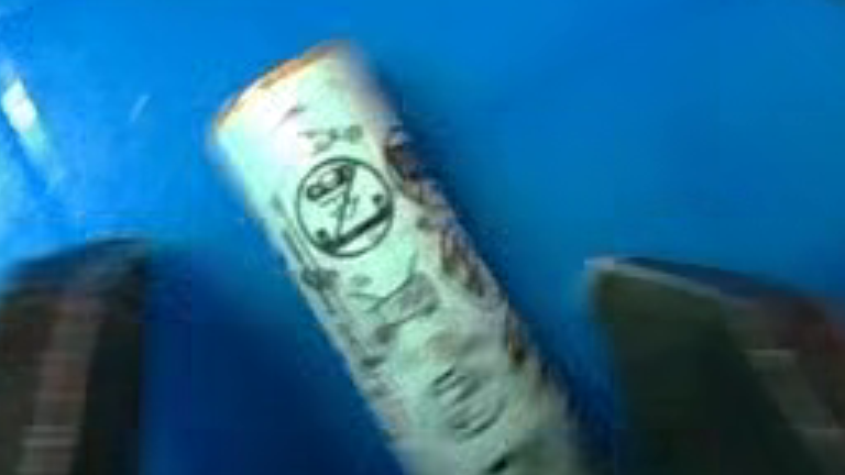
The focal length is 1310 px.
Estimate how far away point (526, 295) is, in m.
0.11
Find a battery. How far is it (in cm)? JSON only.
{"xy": [440, 354], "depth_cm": 10.3}
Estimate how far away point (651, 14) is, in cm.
11.0
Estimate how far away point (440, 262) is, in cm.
10.3
